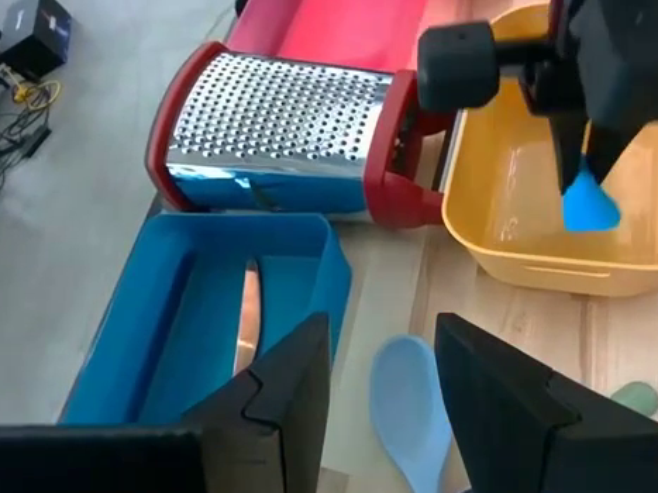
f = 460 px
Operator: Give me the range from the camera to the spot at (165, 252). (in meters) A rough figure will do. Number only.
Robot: 0.42
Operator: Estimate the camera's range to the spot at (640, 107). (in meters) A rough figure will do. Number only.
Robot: 0.16
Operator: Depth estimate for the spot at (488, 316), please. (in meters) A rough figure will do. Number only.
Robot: 0.32
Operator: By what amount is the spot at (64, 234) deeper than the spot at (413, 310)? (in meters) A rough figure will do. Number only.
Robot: 1.68
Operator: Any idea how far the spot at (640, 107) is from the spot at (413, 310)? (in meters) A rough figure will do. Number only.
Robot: 0.22
